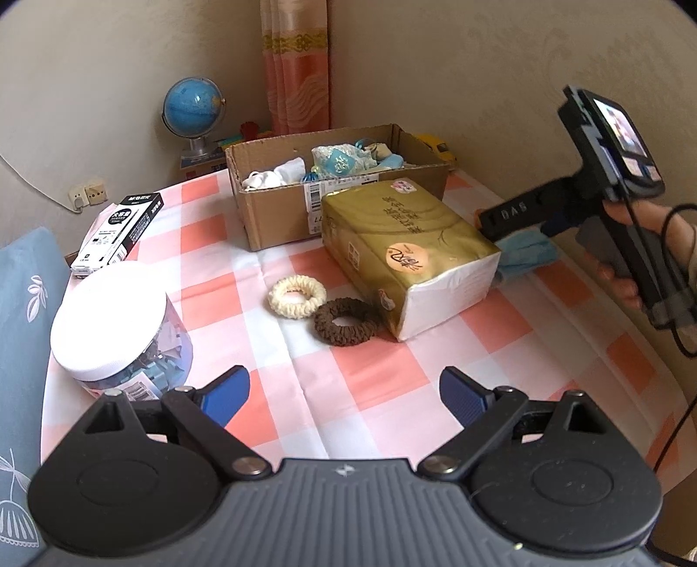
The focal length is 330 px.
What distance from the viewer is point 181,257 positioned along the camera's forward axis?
314 millimetres

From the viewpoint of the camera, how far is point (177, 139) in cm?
101.1

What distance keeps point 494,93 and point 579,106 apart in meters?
0.27

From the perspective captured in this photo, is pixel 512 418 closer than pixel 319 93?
Yes

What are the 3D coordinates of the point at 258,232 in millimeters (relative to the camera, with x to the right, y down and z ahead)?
(-81, -57, 297)

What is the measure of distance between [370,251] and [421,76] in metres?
0.43

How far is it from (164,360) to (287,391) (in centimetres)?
8.7

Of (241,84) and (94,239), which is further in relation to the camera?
(241,84)

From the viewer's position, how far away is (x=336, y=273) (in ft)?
0.96

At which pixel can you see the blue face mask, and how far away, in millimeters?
(527,257), 276 millimeters

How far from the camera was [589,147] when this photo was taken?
13.5cm

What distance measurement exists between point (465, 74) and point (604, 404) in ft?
1.49

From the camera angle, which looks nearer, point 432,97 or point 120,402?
point 120,402

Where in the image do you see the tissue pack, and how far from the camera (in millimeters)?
(410,244), 226 millimeters

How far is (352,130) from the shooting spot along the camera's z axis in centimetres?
38.9

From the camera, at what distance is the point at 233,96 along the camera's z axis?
1.00 m

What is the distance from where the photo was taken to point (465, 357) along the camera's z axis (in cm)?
23.1

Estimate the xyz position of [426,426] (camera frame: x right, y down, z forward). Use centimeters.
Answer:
(5.3, 8.7, 19.4)

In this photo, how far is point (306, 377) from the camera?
22.1 cm
